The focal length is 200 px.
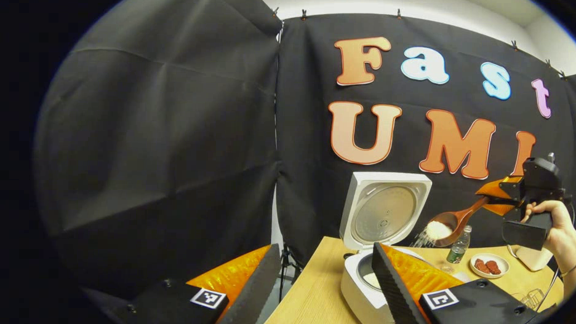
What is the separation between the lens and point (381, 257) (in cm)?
10.9

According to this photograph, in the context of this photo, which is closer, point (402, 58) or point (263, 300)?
point (263, 300)

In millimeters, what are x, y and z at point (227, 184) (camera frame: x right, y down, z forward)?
(-231, 92, 714)

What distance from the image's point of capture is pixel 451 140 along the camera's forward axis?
2.055 ft

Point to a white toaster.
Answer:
(530,257)

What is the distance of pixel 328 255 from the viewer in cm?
69.3

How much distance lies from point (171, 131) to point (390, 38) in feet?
3.519

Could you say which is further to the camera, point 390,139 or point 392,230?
point 390,139

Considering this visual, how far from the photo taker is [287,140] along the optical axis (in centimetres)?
104.8

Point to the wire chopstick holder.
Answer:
(525,299)

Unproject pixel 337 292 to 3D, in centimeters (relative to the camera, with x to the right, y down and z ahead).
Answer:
(12.7, 44.9, 45.9)

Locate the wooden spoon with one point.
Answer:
[446,229]

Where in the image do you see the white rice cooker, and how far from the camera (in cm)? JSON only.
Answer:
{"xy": [365, 307], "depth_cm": 29.0}

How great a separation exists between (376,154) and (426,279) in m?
0.839

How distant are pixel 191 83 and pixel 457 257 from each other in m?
1.113

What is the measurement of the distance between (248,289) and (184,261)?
1.942 feet

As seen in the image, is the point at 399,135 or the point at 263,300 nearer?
the point at 263,300

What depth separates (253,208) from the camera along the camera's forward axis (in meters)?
0.878

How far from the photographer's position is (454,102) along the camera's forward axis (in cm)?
60.9

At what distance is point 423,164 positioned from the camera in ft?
2.307

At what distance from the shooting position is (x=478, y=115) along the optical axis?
0.547 metres
